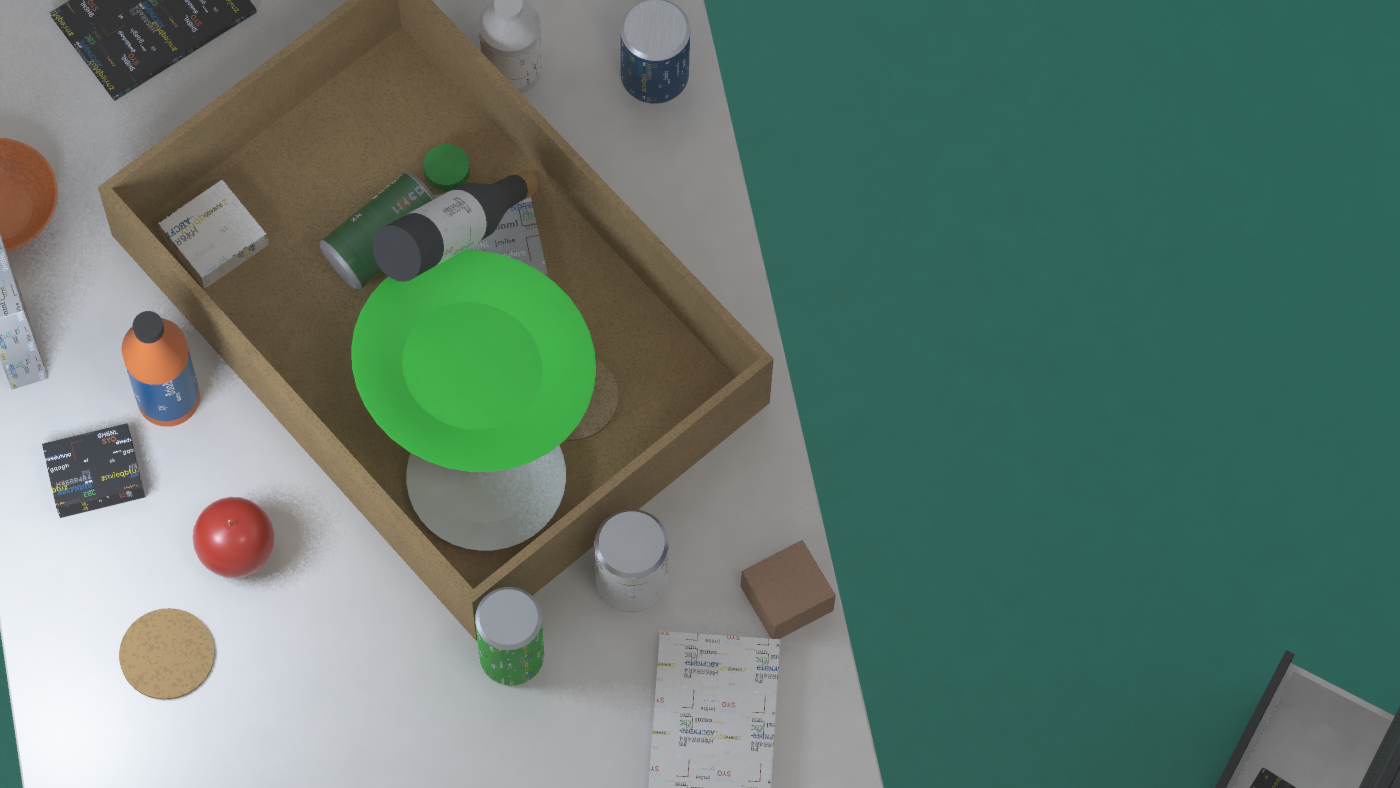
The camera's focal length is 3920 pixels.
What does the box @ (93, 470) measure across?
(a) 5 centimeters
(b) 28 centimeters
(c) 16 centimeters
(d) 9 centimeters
d
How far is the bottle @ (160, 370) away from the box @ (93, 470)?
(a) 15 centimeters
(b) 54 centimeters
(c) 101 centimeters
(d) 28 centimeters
a
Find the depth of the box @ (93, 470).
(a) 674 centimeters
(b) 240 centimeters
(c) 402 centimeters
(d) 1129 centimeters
c
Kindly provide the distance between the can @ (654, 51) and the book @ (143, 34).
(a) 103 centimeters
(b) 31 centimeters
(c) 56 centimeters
c
